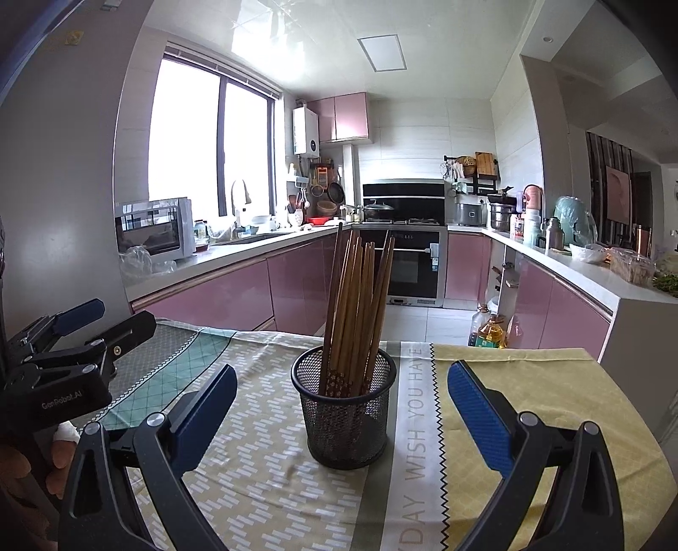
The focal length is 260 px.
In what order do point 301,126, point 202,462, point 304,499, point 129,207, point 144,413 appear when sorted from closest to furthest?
point 304,499 < point 202,462 < point 144,413 < point 129,207 < point 301,126

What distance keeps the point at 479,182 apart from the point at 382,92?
1.427 meters

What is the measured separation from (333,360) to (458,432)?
6.31 inches

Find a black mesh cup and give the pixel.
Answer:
(345, 413)

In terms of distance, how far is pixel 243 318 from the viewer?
1068mm

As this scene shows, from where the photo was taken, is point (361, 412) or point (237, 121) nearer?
point (361, 412)

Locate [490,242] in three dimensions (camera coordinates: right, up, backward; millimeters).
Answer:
(1220, 416, -1841)

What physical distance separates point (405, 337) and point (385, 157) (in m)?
1.968

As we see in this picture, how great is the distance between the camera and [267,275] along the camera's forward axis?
122.5 cm

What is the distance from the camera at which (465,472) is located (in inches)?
7.13

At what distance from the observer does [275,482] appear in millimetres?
188

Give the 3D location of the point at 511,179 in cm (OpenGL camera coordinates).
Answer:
(157.2, 105.2, -185.0)

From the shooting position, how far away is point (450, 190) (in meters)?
2.440

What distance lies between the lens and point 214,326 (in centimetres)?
89.9

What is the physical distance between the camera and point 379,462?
21.1cm

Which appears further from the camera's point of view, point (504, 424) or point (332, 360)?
point (332, 360)

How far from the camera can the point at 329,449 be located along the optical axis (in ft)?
0.659

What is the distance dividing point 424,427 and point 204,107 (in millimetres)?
2112
